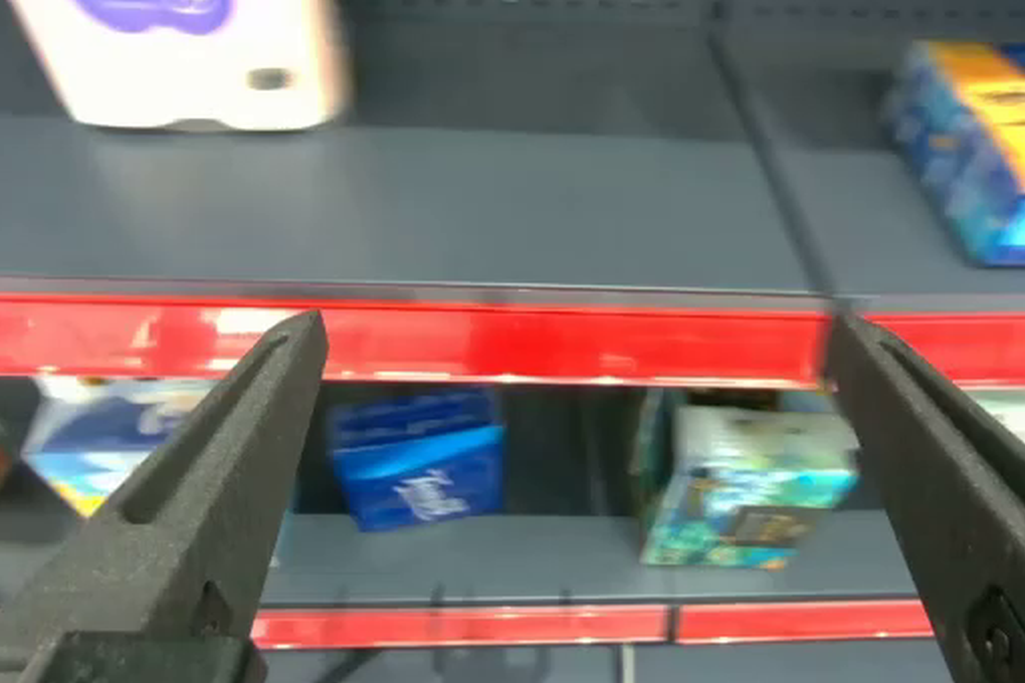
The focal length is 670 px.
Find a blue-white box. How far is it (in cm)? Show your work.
Position in the image: (417, 446)
Edge pixels: (336, 472), (501, 446)
Size in pixels = sqrt((501 - 336)^2 + (472 - 446)^2) = 167 px
Physical size: about 14.7 cm
Distance = focal length * physical size / size in pixels = 670 * 14.7 / 167 = 59.0 cm
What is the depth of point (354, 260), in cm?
32.6
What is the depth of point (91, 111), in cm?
38.1
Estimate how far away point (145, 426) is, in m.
0.514
